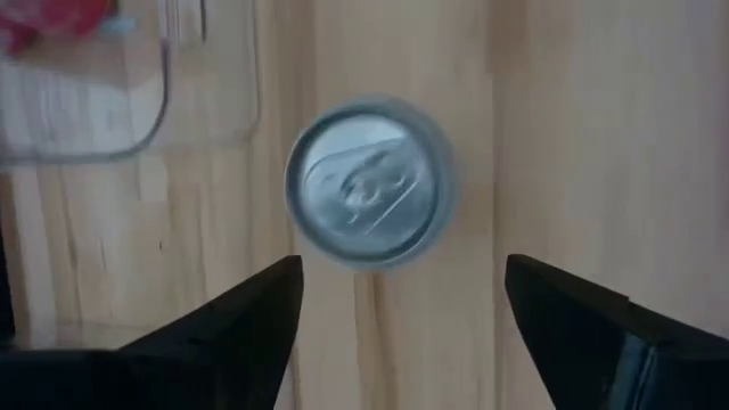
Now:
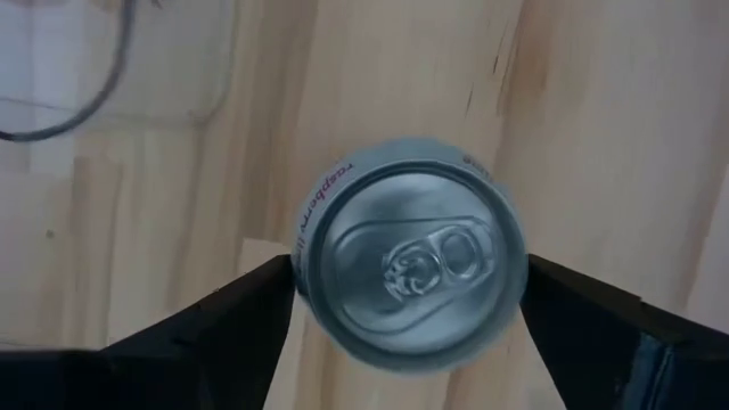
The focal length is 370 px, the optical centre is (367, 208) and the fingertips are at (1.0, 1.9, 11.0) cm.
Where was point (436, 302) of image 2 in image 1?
[381, 211]
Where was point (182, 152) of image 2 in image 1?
[237, 162]
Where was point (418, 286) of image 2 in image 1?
[366, 198]
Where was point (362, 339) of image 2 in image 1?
[338, 247]
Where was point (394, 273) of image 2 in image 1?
[349, 192]
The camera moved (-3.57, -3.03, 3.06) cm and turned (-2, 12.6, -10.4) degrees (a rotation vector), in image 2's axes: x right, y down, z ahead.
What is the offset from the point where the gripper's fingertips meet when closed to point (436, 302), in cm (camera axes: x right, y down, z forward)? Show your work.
In image 1: (381, 211)
Lens distortion: small
Corrected for the turn = (381, 211) rotated by (2, -12.6, 10.4) degrees = (300, 193)
Shift in x = 300 - 436 = -136 px
Pixels from centre = 300 - 367 = -67 px
Depth = (focal length * move right - pixels from centre * move ahead) / shift = (370 * (-3.57) - (-67) * 3.06) / (-136) = (-1320.9 - (-205.02)) / (-136) = -1115.88 / (-136) = 8.2 cm
Right of the camera = (x - centre x) * depth / focal length = (436 - 367) * 8.2 / 370 = 1.5 cm
Down from the camera = (y - centre y) * depth / focal length = (302 - 208) * 8.2 / 370 = 2.1 cm
From the fingertips = (right, down, depth) - fingertips = (1.5, 2.1, 8.2) - (1.0, 1.9, 11.0) = (0.5, 0.2, -2.8) cm
If I closed now, would that point be between the fingertips? maybe
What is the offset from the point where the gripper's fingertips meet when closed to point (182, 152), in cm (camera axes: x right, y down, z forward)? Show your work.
In image 1: (237, 162)
Lens distortion: small
Corrected for the turn = (237, 162) rotated by (2, -12.6, 10.4) degrees = (149, 110)
Shift in y = 110 - 152 = -42 px
Pixels from centre = 110 - 208 = -98 px
Depth = (focal length * move down - pixels from centre * move ahead) / shift = (370 * (-3.03) - (-98) * 3.06) / (-42) = (-1121.1 - (-299.88)) / (-42) = -821.22 / (-42) = 19.6 cm
Right of the camera = (x - centre x) * depth / focal length = (182 - 367) * 19.6 / 370 = -9.8 cm
Down from the camera = (y - centre y) * depth / focal length = (152 - 208) * 19.6 / 370 = -3.0 cm
From the fingertips = (right, down, depth) - fingertips = (-9.8, -3.0, 19.6) - (1.0, 1.9, 11.0) = (-10.8, -4.9, 8.6) cm
If I closed now, would that point be between the fingertips? no
